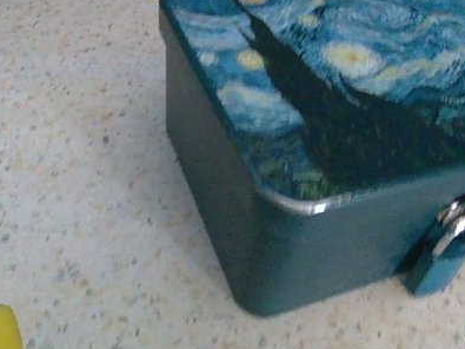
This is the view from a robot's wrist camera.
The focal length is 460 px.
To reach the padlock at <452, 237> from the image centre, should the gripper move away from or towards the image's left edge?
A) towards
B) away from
B) away from
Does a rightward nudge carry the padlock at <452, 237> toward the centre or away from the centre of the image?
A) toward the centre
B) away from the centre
B) away from the centre
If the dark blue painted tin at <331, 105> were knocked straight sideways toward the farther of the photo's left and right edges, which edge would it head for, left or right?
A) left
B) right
A) left
